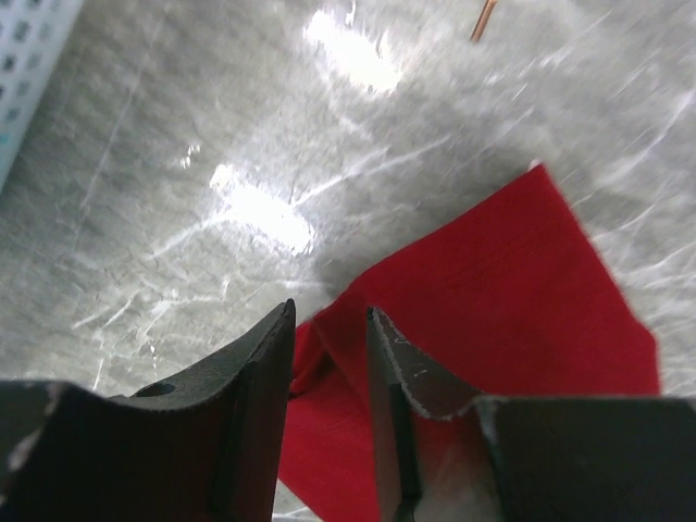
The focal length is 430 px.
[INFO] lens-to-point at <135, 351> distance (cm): 20
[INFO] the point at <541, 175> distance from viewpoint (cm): 15
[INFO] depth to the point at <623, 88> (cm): 14
